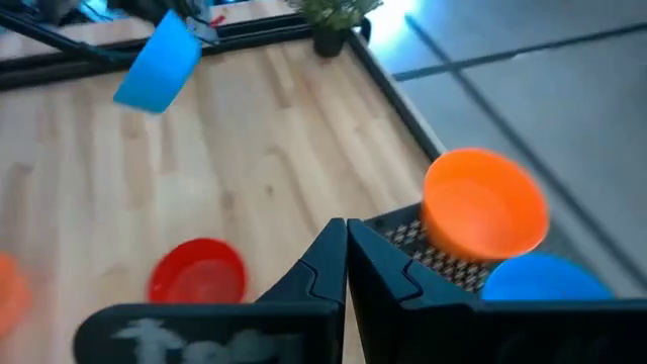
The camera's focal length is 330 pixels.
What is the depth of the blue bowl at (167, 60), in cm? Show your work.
Physical size ≈ 9.8 cm
Opposite edges: (136, 107), (187, 29)
Size in the image = sqrt((187 - 136)^2 + (107 - 29)^2) = 93 px
Depth = focal length * physical size / size in the image = 330 * 9.8 / 93 = 34.8 cm
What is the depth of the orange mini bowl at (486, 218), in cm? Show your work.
Physical size ≈ 11.8 cm
Opposite edges: (423, 204), (546, 204)
Size in the image = 546 - 423 = 123 px
Depth = focal length * physical size / size in the image = 330 * 11.8 / 123 = 31.7 cm
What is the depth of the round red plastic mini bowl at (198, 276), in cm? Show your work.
Physical size ≈ 11.0 cm
Opposite edges: (154, 270), (245, 270)
Size in the image = 245 - 154 = 91 px
Depth = focal length * physical size / size in the image = 330 * 11.0 / 91 = 39.9 cm
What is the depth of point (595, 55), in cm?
219.6
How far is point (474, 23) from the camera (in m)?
2.35
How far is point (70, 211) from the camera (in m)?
0.48
